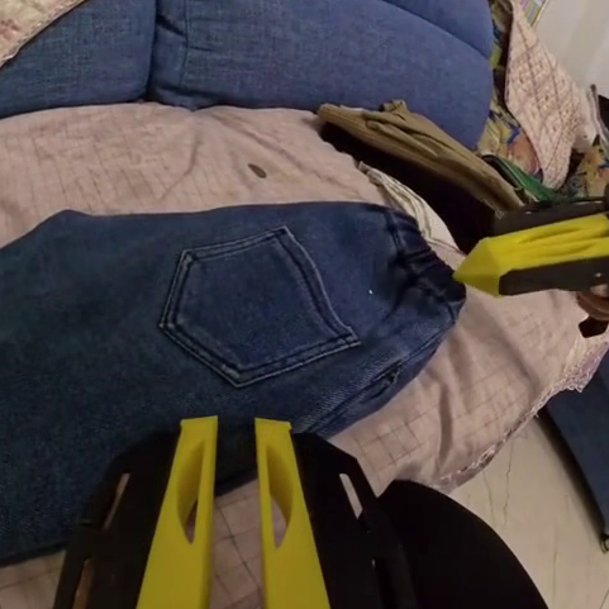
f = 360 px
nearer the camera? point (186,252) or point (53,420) point (53,420)
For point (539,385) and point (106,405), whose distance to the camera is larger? point (539,385)
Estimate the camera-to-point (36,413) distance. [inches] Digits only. 6.7
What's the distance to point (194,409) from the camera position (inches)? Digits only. 7.9
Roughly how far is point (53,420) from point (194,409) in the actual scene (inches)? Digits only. 3.5
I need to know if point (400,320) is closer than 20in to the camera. yep
